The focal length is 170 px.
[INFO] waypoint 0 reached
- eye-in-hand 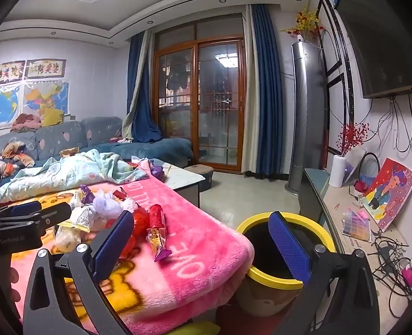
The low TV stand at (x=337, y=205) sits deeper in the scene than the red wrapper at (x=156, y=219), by 28 cm.
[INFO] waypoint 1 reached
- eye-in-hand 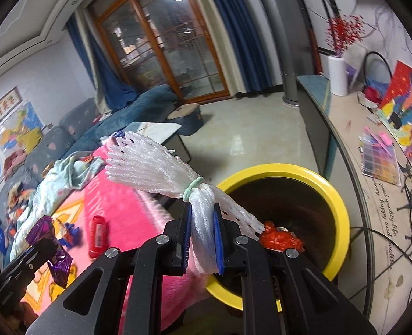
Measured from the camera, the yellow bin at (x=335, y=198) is 21 cm away.
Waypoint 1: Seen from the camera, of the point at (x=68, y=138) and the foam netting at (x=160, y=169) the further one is the point at (x=68, y=138).
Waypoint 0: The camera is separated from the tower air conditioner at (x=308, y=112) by 144 cm.
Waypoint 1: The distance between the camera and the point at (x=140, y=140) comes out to 13 cm.
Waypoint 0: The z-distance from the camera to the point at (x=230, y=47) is 210 cm.
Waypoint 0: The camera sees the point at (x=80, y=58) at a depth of 193 cm.
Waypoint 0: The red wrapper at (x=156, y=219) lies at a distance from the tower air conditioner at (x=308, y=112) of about 178 cm.
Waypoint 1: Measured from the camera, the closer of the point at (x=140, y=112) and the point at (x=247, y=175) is the point at (x=247, y=175).
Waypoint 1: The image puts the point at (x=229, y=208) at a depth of 13 cm.
